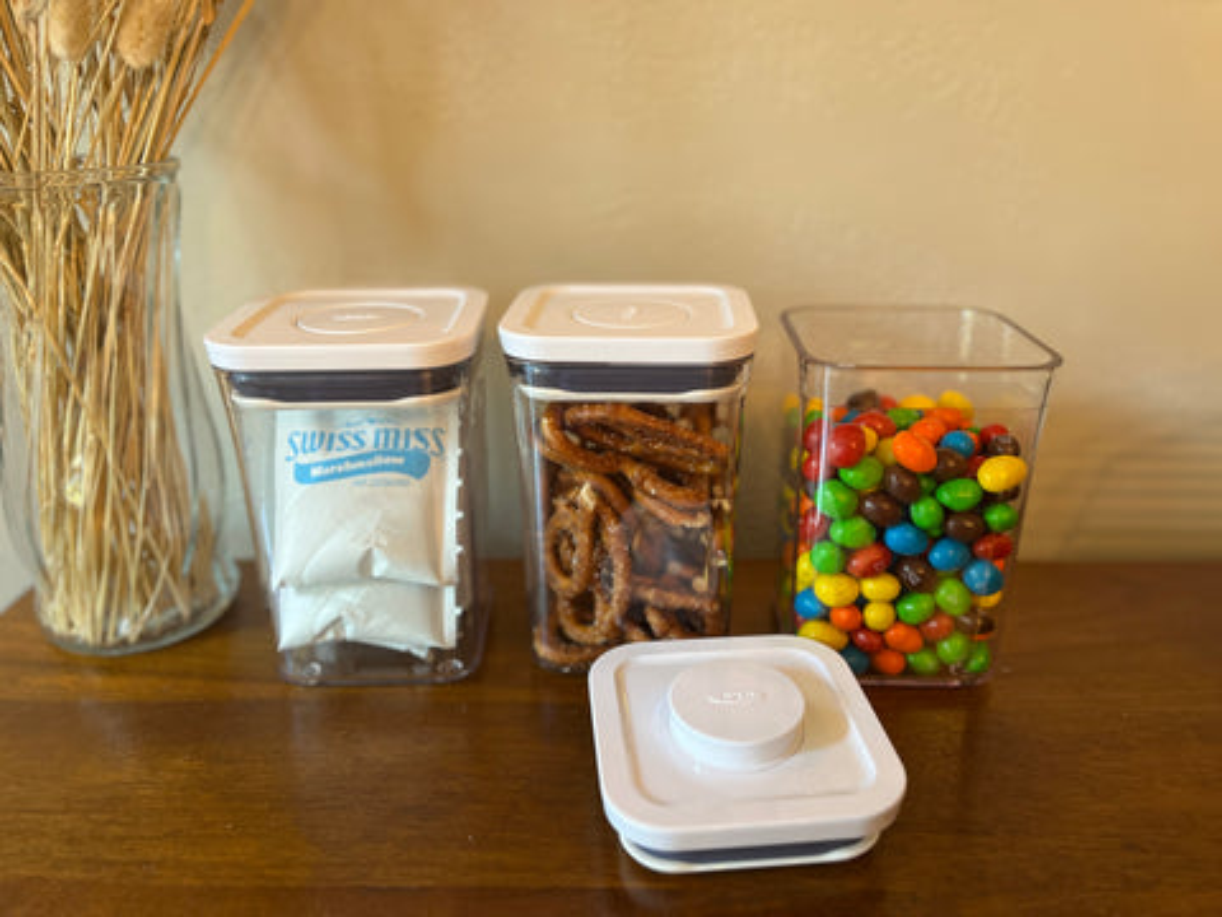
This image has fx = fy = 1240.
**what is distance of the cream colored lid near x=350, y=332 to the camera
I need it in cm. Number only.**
48.3

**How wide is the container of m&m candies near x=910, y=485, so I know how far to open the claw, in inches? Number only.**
3.8

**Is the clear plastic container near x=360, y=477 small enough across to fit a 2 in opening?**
No.

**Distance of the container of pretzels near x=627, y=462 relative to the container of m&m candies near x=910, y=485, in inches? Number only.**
4.4

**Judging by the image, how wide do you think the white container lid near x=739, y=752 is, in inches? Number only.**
4.3

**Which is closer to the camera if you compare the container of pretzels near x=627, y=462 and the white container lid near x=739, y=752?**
white container lid

